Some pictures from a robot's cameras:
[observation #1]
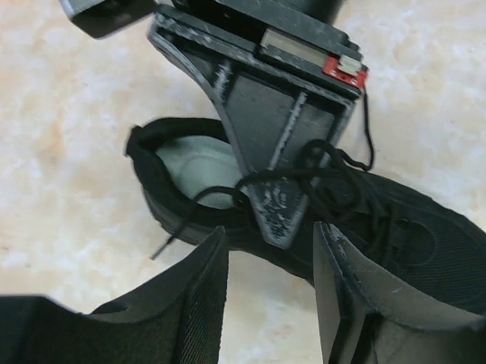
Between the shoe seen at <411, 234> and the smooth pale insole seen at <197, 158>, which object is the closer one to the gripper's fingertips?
The shoe.
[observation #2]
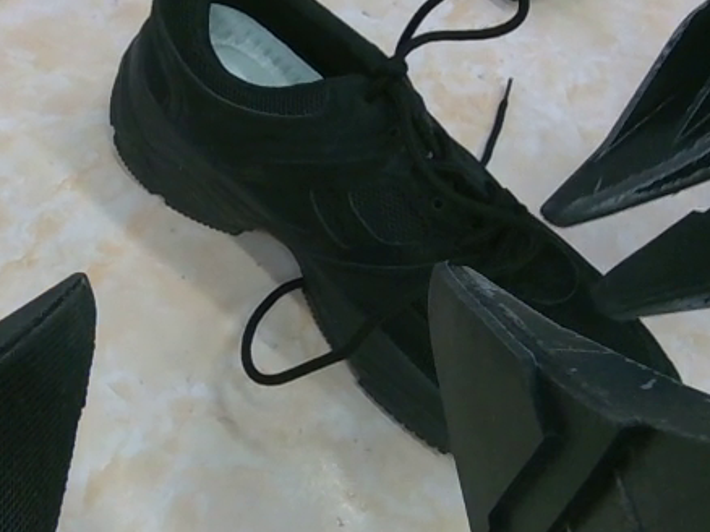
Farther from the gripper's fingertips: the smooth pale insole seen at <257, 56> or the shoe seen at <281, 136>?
The smooth pale insole.
